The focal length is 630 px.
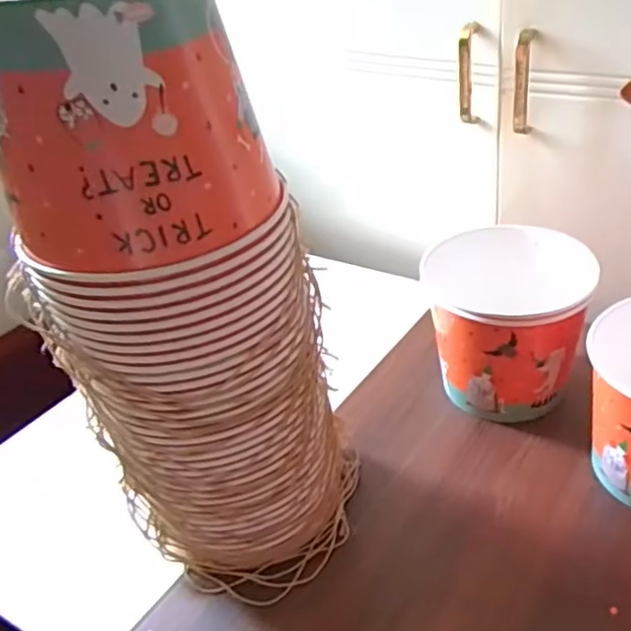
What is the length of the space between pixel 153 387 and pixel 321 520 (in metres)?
0.20

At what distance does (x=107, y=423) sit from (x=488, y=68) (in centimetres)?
53.5

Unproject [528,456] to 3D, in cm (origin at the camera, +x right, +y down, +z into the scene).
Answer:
(20.5, 13.6, 56.6)

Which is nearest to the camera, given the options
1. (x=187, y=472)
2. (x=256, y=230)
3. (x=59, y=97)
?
(x=59, y=97)

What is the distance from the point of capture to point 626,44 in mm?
648

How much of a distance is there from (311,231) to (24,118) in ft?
2.49

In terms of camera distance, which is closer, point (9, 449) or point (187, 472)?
point (187, 472)

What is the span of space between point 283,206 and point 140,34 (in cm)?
13.1

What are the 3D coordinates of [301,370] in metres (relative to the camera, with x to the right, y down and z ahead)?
(-0.007, 0.042, 0.465)

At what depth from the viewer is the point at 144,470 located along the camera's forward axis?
0.48 m

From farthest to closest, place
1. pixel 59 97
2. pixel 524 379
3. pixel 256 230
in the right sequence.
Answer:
pixel 524 379 → pixel 256 230 → pixel 59 97

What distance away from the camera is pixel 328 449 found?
520mm

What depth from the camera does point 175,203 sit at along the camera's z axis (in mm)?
371

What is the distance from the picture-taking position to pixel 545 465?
1.814ft

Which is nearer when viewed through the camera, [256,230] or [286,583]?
[256,230]

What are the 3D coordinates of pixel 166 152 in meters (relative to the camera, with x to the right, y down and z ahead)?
(-0.075, -0.084, 0.359)

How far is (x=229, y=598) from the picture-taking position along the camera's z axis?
19.57 inches

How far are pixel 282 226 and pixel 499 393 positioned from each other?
0.919 feet

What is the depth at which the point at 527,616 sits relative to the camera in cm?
43.8

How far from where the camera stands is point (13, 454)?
71.2cm

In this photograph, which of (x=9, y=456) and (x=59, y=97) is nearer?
(x=59, y=97)

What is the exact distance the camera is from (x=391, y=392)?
673mm

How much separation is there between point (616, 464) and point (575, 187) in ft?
1.58
